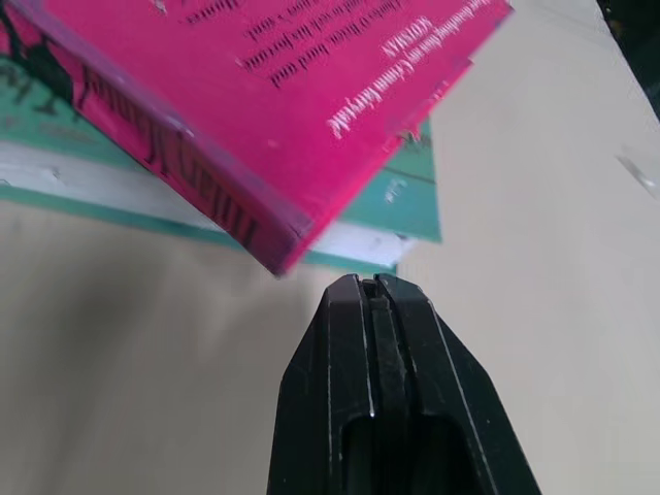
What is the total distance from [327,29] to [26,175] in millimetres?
107

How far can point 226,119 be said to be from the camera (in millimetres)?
103

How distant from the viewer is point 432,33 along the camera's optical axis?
0.16 m

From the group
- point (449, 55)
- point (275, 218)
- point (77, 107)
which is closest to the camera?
point (275, 218)

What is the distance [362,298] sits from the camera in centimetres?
7.8

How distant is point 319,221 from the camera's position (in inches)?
3.95

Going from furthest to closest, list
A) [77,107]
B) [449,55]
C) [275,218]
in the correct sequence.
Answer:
1. [449,55]
2. [77,107]
3. [275,218]

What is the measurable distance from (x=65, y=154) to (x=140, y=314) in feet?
0.17

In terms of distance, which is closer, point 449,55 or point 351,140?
point 351,140

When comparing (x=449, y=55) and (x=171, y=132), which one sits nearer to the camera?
(x=171, y=132)

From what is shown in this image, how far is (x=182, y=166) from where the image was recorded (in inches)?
4.19

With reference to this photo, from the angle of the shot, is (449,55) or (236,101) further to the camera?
(449,55)

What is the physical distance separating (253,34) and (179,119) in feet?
0.13

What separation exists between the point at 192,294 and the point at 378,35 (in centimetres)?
11.0

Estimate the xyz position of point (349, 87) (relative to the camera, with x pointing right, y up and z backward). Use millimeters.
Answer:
(8, 50, -125)

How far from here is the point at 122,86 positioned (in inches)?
3.96

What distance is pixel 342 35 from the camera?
134mm

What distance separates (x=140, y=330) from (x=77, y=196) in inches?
2.02

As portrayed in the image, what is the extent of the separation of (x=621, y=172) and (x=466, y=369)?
29.2 cm

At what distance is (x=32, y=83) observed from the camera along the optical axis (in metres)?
0.12

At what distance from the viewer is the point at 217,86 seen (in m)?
0.11

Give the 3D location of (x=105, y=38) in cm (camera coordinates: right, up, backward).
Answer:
(-5.4, 5.3, -10.2)

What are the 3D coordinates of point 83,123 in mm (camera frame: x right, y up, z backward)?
(-72, 38, -122)
